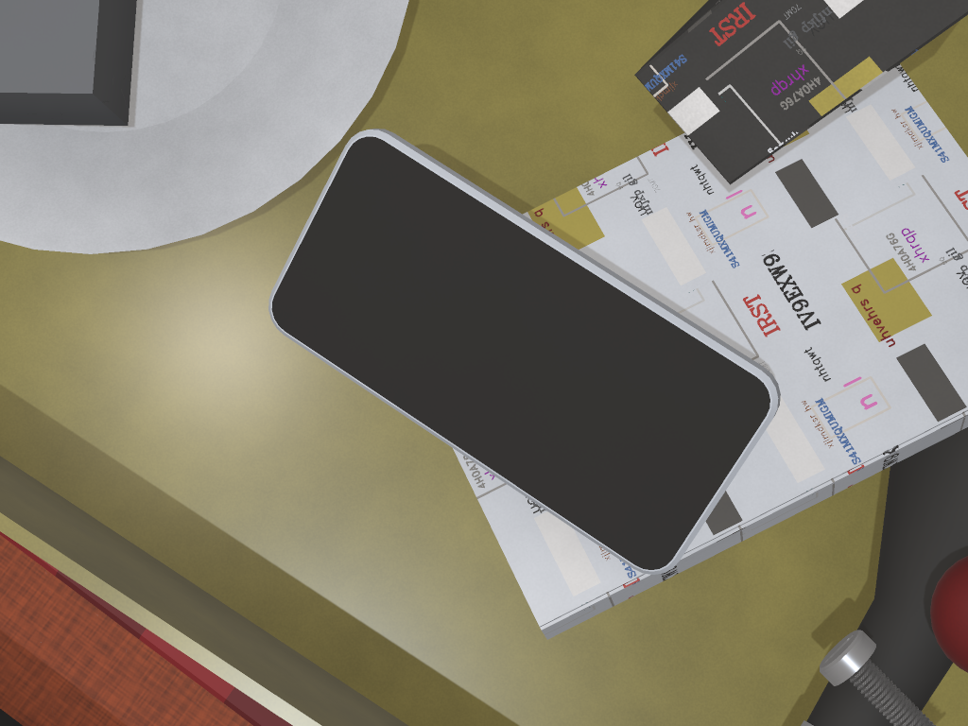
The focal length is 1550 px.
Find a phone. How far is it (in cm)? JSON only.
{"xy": [521, 352], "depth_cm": 46.5}
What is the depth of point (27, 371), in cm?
55.8
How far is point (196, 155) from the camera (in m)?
0.558
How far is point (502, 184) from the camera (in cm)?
56.9
